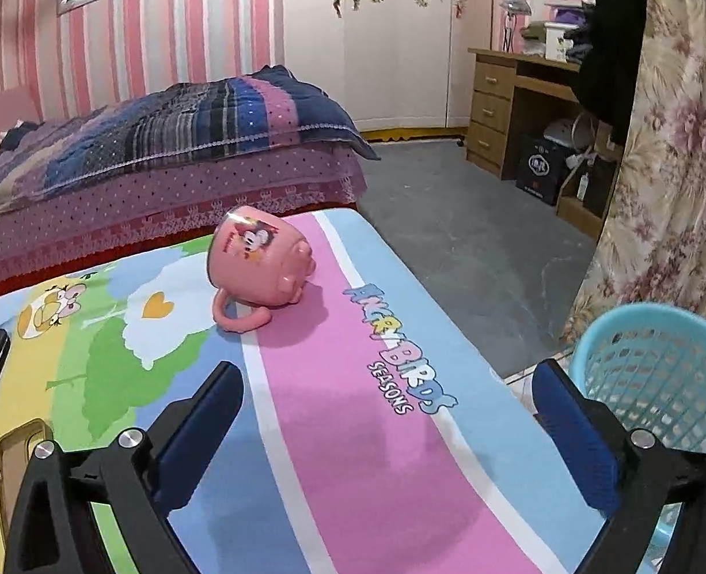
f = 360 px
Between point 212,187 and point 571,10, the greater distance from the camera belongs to point 571,10.
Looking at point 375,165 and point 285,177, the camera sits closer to point 285,177.
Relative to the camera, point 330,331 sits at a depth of 279 mm.
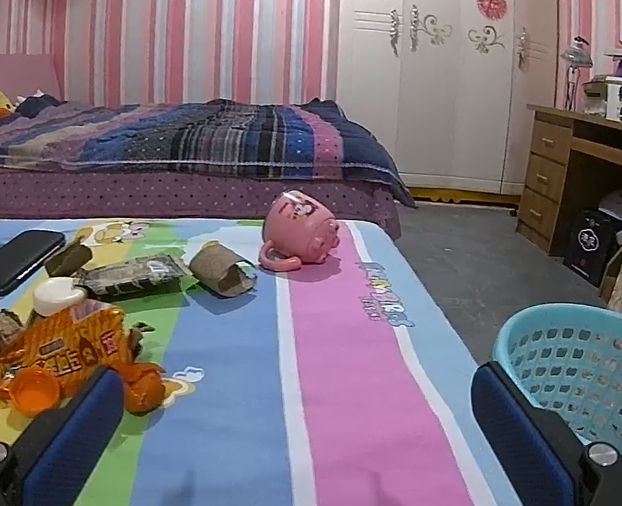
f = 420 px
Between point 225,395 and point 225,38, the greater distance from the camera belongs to point 225,38.
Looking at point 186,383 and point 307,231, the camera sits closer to point 186,383.
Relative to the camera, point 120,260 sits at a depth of 483 mm.
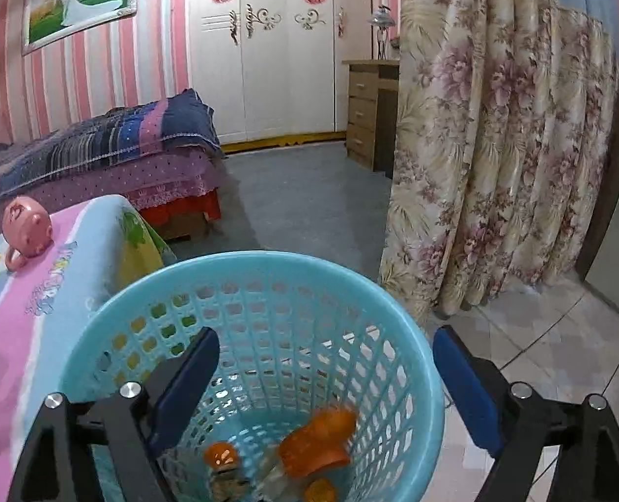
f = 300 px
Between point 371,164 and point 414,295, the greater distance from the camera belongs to point 371,164.
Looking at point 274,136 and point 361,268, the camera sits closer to point 361,268.
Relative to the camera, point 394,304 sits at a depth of 200 mm.
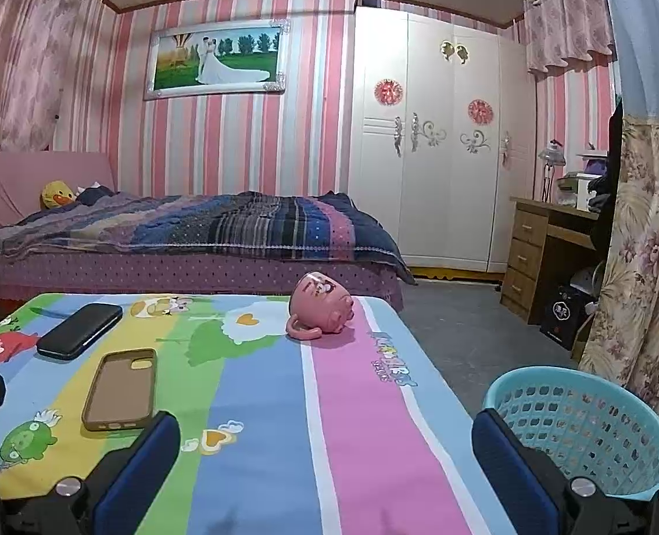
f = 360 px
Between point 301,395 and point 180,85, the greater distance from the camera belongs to point 180,85.
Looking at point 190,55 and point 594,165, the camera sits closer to point 594,165.
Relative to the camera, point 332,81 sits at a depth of 2931 mm.
